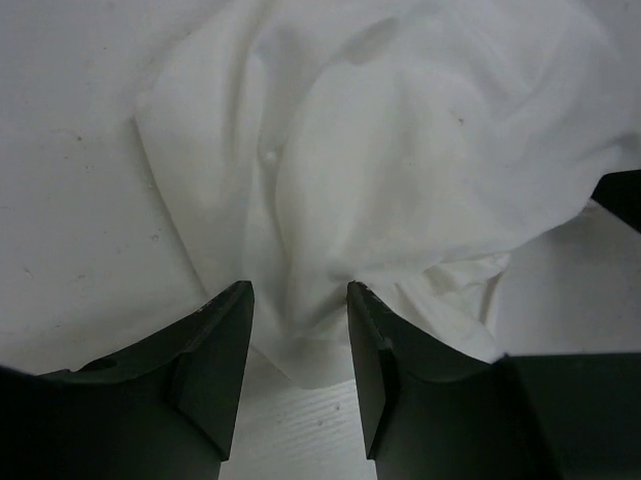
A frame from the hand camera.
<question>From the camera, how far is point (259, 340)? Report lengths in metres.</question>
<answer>0.155 metres</answer>
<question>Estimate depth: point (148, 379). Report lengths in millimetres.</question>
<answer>62 millimetres</answer>
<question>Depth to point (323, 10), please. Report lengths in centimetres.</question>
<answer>13.6 centimetres</answer>
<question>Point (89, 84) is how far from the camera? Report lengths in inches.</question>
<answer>5.7 inches</answer>
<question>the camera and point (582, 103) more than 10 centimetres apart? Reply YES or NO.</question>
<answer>YES</answer>
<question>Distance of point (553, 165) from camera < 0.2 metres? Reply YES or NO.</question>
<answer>YES</answer>
